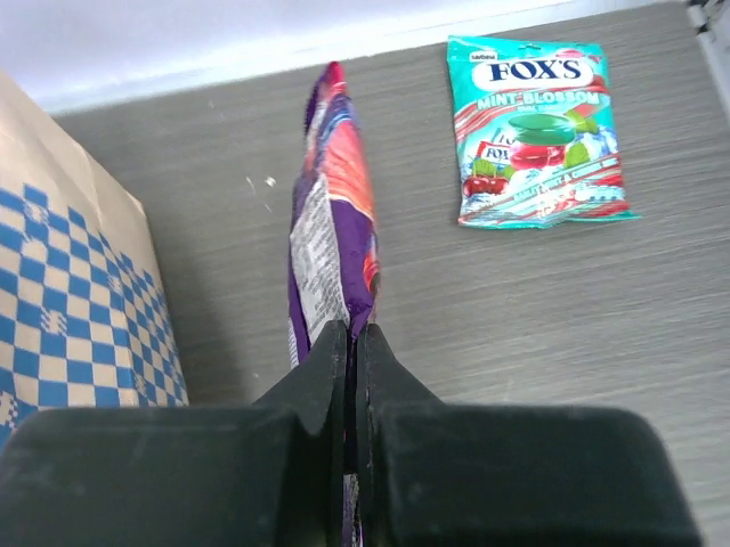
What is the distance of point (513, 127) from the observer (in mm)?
358

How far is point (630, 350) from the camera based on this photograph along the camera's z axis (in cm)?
33.9

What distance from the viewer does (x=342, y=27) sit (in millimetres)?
399

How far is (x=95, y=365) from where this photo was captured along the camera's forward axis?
207 millimetres

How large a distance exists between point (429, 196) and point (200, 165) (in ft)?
0.66

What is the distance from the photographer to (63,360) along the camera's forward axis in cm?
19.3

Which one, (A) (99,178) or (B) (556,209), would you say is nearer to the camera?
(A) (99,178)

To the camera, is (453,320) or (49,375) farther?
(453,320)

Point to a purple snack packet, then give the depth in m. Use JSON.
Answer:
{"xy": [337, 228], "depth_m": 0.144}

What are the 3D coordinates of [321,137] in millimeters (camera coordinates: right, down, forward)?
(-14, -51, 162)

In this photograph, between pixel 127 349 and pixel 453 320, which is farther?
pixel 453 320

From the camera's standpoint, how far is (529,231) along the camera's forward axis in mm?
363

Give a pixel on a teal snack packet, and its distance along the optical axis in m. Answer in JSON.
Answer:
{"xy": [535, 130], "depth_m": 0.354}

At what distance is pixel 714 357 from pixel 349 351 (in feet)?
1.15

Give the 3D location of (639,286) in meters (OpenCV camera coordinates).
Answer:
(0.221, 0.006, 0.350)

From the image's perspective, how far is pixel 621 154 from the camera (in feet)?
1.23

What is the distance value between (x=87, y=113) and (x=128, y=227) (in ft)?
0.53

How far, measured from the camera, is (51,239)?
0.22m

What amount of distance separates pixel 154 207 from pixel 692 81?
0.48m
